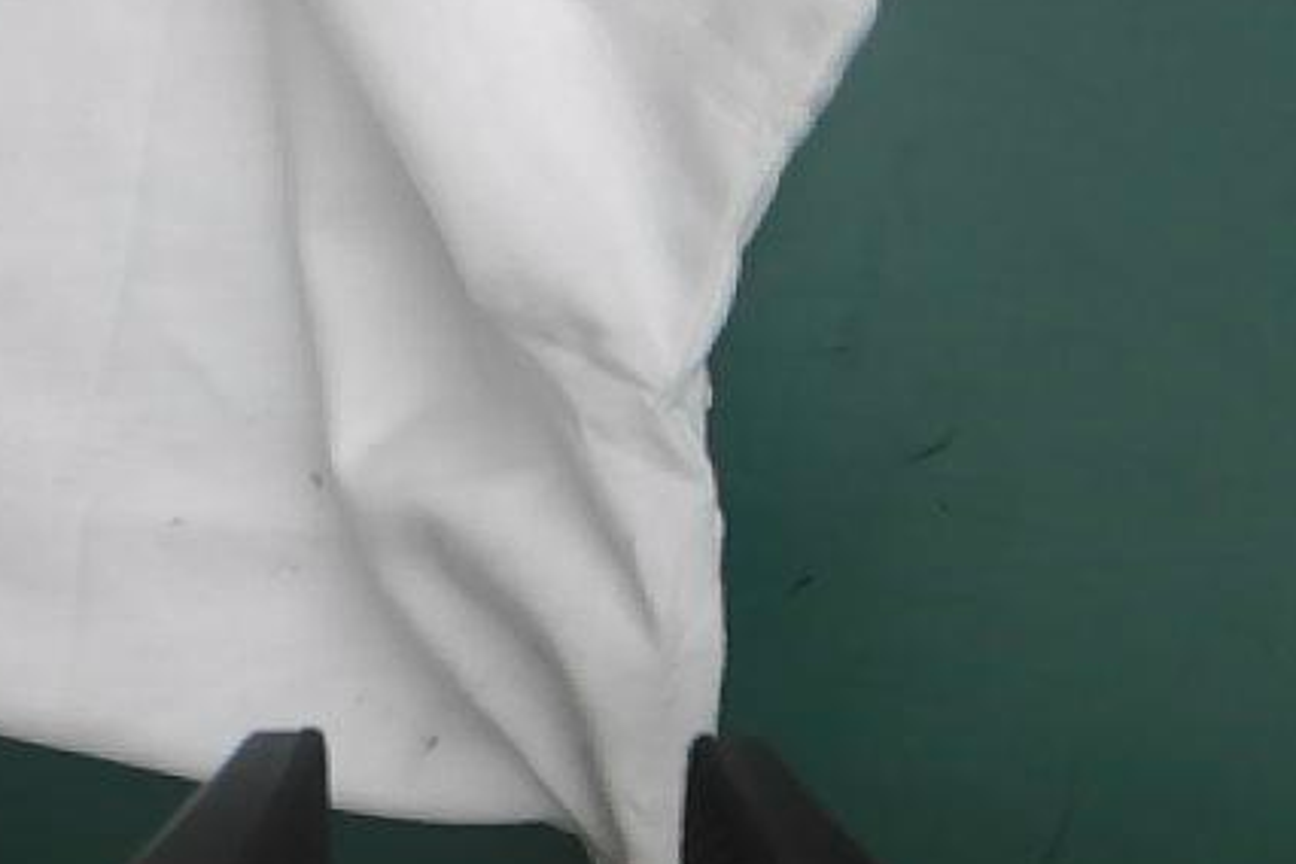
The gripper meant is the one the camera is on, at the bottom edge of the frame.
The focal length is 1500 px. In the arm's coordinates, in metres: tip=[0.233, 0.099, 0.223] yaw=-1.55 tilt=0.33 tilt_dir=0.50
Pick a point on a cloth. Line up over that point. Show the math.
Cloth: at (129, 244)
Where the gripper would land: (609, 598)
Gap right in the image ≈ -0.089 m
Gap up in the image ≈ 0.057 m
Image right, in the arm's axes = (cos(yaw), sin(yaw)) = (cos(-1.55), sin(-1.55)) = (0.021, -1.000)
Image up, in the arm's axes = (-sin(yaw), cos(yaw)) = (1.000, 0.021)
Move = gap right × image right + gap up × image up = -0.089 × (0.021, -1.000) + 0.057 × (1.000, 0.021) = (0.055, 0.090) m
Target = tip + move = (0.233, 0.099) + (0.055, 0.090) = (0.288, 0.189) m
Distance to move = √(0.055² + 0.090²) = 0.105 m
Lined up already (within 0.02 m)? 0.105 ≥ 0.02, so no
